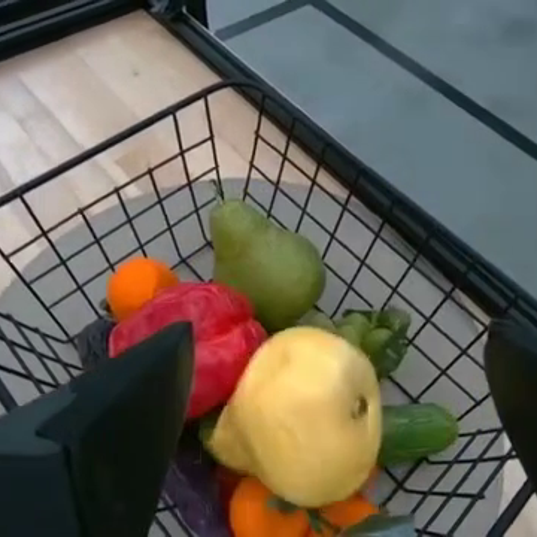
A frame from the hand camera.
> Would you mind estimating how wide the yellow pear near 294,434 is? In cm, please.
That'd be about 7.3 cm.
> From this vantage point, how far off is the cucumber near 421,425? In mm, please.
Depth: 288 mm.
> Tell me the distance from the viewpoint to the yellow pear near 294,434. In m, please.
About 0.215 m.
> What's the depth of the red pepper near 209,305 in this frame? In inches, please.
Roughly 9.8 in.
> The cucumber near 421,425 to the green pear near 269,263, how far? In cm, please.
About 13.4 cm apart.
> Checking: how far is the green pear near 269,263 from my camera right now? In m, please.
Depth: 0.298 m.
